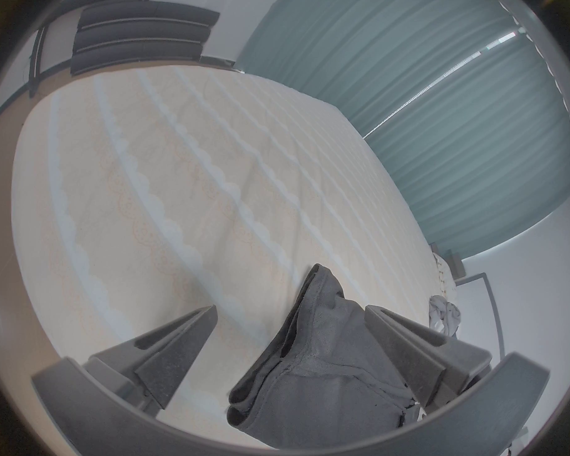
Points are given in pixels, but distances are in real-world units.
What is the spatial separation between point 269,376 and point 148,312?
0.111 m

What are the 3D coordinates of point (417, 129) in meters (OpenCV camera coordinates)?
(1.089, -0.826, 0.963)

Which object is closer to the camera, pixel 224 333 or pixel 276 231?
pixel 224 333

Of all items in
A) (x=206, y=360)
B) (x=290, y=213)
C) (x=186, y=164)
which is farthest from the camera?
(x=290, y=213)

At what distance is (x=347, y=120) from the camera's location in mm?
970

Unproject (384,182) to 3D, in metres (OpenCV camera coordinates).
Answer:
(0.523, -0.244, 0.751)

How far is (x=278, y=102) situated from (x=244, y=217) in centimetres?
39.6

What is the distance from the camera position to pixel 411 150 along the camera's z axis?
1.071 metres

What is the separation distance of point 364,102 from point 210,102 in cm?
147.5

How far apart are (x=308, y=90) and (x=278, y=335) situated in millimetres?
1869

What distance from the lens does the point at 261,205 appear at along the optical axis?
195 mm

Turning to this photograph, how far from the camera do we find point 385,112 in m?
1.040

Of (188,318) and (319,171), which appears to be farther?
(319,171)

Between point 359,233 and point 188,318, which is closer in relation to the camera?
point 188,318

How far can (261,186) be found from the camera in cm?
20.8

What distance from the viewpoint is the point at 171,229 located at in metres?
0.122

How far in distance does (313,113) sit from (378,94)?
1.074 m

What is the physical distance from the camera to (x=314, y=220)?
245 mm

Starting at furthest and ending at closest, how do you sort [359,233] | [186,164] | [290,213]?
[359,233], [290,213], [186,164]

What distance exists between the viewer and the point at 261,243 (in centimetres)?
17.4

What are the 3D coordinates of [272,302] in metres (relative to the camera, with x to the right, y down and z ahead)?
(-0.013, 0.075, 0.152)

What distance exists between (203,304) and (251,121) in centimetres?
30.1

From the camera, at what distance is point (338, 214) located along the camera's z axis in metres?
0.301
